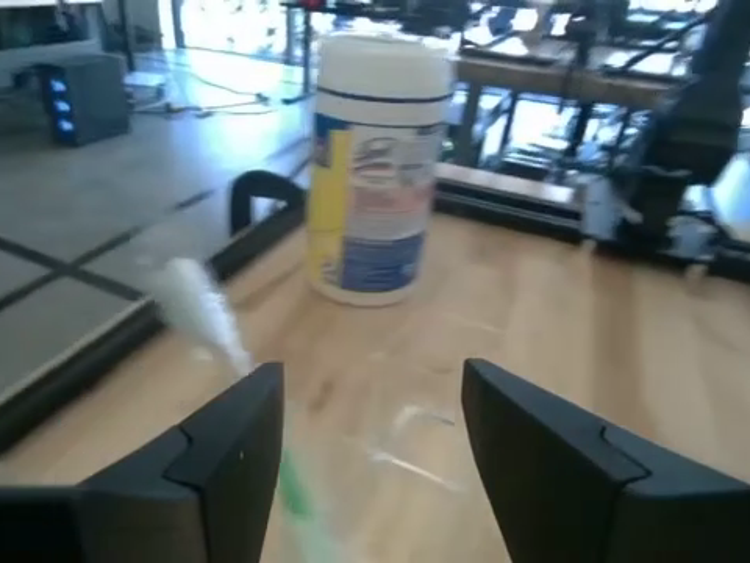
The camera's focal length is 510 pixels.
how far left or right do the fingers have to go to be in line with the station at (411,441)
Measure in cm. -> Roughly 4.1 cm to the right for the station at (411,441).
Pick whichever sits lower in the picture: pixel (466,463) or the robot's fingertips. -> Pixel (466,463) is lower in the picture.
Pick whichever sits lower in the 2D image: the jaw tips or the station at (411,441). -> In the 2D image, the station at (411,441) appears lower than the jaw tips.
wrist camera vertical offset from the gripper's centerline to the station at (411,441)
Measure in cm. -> It's 15.2 cm down.
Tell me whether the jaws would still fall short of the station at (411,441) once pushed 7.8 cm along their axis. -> Yes.
